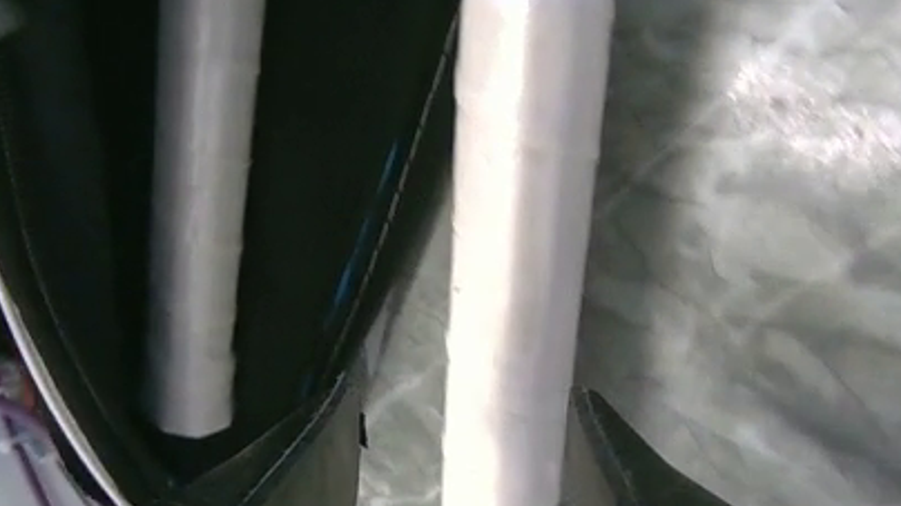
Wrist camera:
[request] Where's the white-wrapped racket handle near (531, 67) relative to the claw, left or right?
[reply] Right.
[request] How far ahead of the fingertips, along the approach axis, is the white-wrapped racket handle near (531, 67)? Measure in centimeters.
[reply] 3.8 cm.
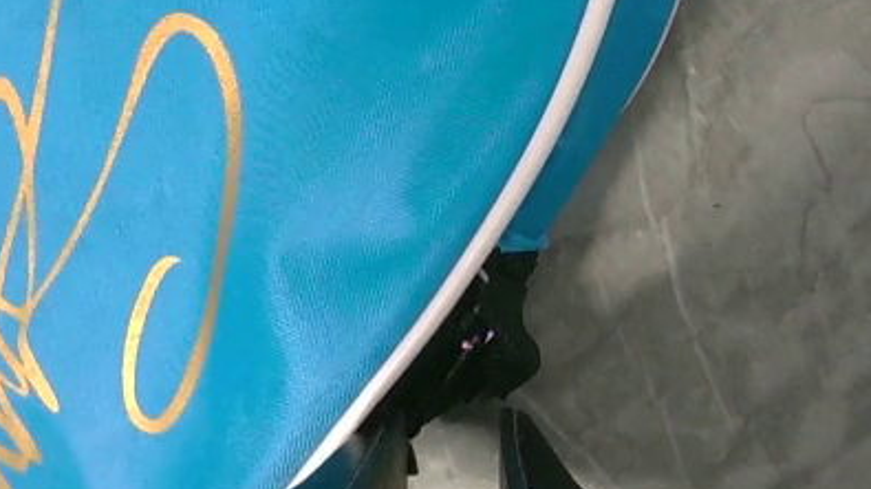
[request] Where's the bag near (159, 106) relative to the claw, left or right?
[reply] Left.
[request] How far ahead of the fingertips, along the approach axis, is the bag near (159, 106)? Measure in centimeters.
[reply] 2.7 cm.
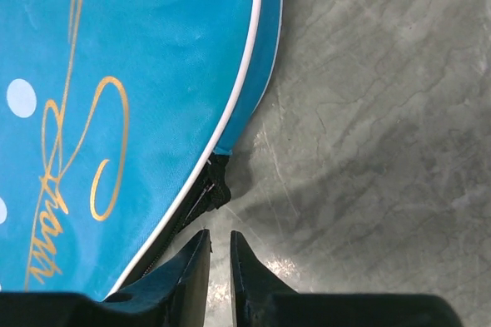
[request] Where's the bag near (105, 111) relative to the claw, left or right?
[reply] Left.
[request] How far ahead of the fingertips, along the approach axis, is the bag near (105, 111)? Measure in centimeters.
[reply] 4.4 cm.
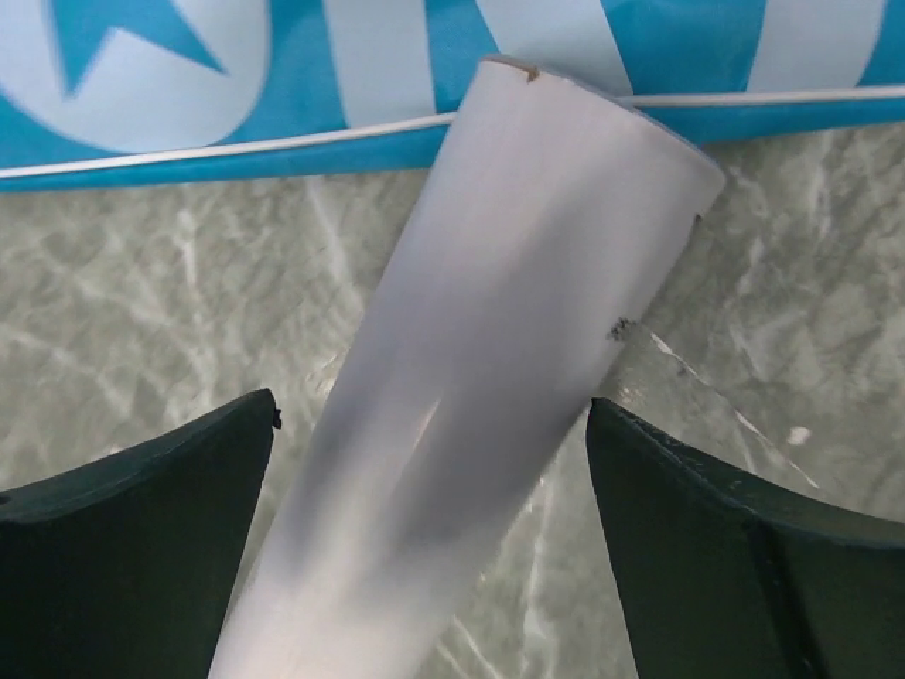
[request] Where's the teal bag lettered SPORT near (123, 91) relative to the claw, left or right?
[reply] Left.
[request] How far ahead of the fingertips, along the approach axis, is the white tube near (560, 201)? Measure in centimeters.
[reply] 1.3 cm.
